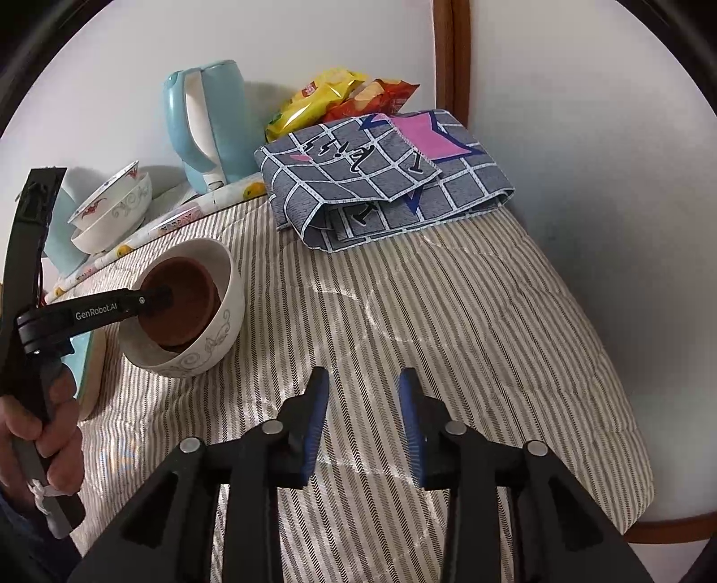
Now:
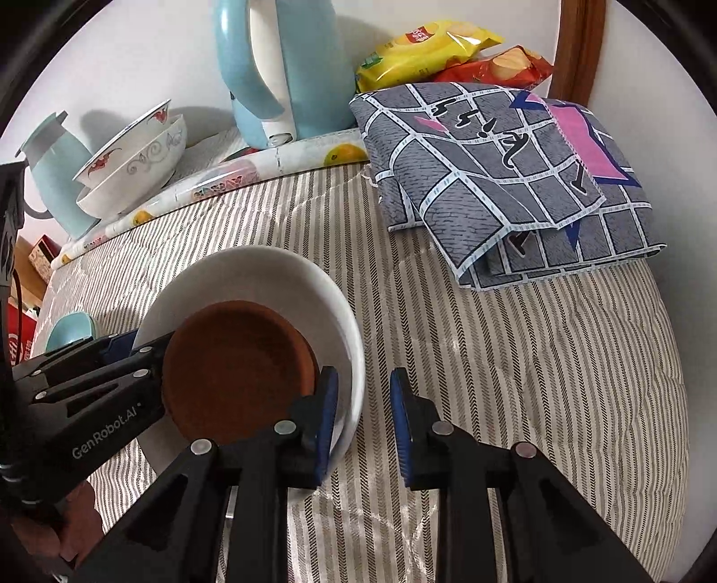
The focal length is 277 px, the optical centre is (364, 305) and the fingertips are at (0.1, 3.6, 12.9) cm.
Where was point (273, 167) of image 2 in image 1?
[211, 205]
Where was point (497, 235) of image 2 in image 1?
[315, 208]
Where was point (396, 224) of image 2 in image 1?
[280, 225]
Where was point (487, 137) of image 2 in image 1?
[341, 156]
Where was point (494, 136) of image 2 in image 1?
[346, 153]
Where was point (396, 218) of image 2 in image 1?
[280, 221]
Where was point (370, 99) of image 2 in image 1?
[264, 149]
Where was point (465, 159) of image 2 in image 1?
[315, 174]
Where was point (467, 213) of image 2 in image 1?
[302, 202]
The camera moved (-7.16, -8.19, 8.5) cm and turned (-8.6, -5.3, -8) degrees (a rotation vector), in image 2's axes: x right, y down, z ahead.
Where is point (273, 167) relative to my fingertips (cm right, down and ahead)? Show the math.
Same point in image 1: (211, 205)
Lens distortion: too large to triangulate
Depth by eye ≈ 22.3 cm
Right of the camera ≈ -8.4 cm
Down from the camera ≈ -12.7 cm
From the fingertips = (right, down, depth) − fingertips = (-8.4, -12.7, 22.3) − (0.1, 3.6, 12.9) = (-8.5, -16.3, 9.4) cm
Would closing now pinch that exact spot? no
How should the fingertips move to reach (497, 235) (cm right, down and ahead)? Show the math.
Same point in image 1: (315, 208)
Lens distortion: too large to triangulate
Depth by eye ≈ 12.0 cm
Right of the camera ≈ 6.4 cm
Down from the camera ≈ -3.4 cm
From the fingertips = (right, down, depth) − fingertips = (6.4, -3.4, 12.0) − (0.1, 3.6, 12.9) = (6.3, -7.0, -0.9) cm
Would closing now pinch that exact spot? no
